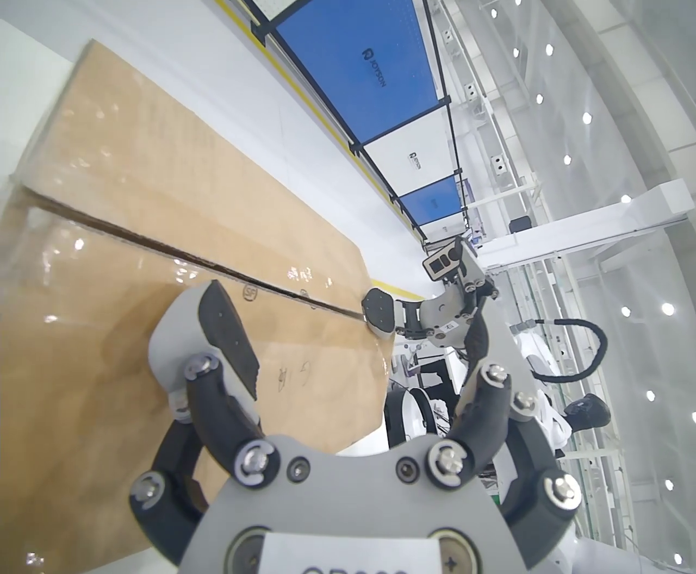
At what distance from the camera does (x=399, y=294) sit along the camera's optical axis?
340.2 centimetres

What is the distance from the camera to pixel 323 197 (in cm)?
213.8

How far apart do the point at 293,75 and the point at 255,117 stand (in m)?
1.003

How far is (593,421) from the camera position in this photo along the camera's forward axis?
1466 millimetres

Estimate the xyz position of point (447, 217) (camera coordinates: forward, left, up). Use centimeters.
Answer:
(528.5, -188.4, 142.1)

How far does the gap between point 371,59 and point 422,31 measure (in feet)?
1.456

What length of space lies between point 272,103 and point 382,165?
1.999 m

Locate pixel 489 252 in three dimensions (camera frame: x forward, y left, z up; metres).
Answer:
(6.720, -3.506, 0.907)

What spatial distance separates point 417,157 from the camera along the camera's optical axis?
11.242 ft

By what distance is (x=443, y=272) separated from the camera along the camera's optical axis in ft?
1.166

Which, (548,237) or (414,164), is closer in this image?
(414,164)

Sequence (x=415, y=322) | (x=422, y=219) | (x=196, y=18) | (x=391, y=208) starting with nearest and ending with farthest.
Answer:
(x=415, y=322)
(x=196, y=18)
(x=391, y=208)
(x=422, y=219)

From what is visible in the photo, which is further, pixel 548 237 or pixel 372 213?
pixel 548 237

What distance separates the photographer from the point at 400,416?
5.706 ft

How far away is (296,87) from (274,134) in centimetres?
83.0

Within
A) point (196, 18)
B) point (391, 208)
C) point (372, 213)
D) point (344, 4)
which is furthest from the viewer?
point (391, 208)

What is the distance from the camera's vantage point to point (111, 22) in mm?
851

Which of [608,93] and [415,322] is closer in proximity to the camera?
[415,322]

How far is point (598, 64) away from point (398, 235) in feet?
22.427

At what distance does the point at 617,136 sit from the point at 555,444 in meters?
8.050

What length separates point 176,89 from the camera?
3.532 ft

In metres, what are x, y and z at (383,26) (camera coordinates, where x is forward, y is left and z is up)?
(1.863, -0.213, 1.990)

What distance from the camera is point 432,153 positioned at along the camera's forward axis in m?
3.364
